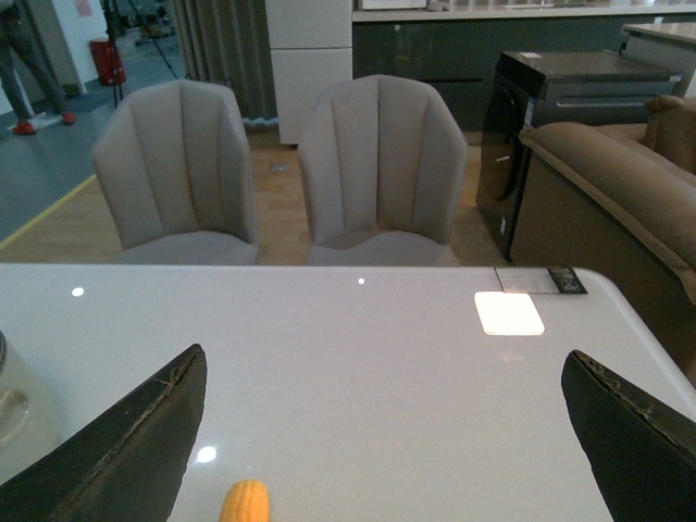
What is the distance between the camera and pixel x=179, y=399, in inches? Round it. Roughly 3 in from the viewpoint.
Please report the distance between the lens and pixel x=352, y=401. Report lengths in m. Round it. It's about 0.54 m away.
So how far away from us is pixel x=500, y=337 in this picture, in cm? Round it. About 63 cm from the camera.
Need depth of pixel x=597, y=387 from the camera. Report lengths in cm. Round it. About 9 cm.
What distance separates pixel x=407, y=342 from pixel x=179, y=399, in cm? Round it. My estimate is 56 cm.
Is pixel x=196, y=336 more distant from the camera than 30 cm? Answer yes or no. Yes
